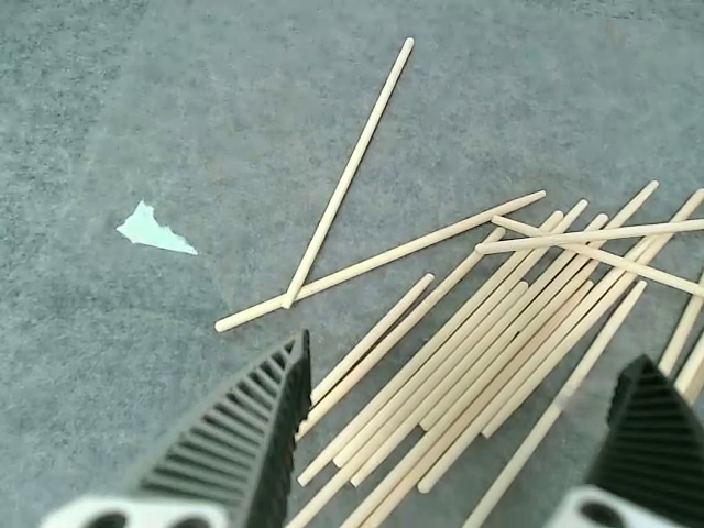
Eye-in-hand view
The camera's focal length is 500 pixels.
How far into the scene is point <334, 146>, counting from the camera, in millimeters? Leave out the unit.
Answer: 237
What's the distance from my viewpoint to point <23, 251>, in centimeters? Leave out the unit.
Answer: 21.2
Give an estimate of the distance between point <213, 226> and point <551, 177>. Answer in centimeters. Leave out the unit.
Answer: 16.5
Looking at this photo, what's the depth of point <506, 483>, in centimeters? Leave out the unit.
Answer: 21.8
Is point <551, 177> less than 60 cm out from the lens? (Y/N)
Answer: Y
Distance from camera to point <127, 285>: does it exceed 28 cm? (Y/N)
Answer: N
